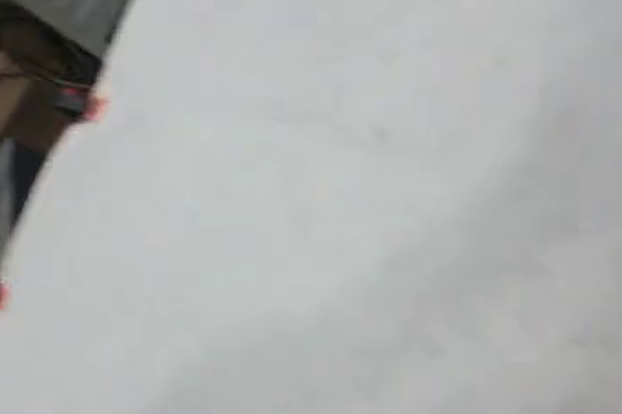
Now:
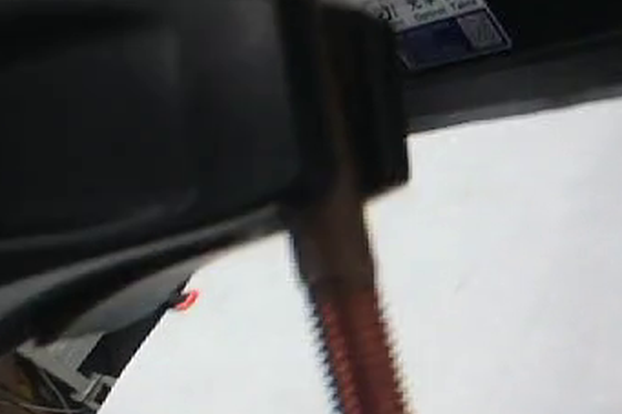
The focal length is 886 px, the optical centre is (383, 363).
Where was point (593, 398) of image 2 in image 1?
out of view
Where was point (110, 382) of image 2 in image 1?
hidden
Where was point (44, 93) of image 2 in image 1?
moved
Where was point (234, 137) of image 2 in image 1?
moved
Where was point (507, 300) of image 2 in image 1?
out of view
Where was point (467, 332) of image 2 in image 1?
out of view
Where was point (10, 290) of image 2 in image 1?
out of view
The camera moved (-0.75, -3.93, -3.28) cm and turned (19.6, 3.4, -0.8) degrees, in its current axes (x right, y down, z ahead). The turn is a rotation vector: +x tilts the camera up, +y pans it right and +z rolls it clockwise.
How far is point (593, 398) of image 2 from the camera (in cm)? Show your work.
In image 1: out of view, so can't triangulate
Estimated depth ≈ 39.9 cm
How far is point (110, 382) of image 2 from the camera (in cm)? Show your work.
In image 1: hidden, so can't triangulate
Estimated depth ≈ 225.1 cm
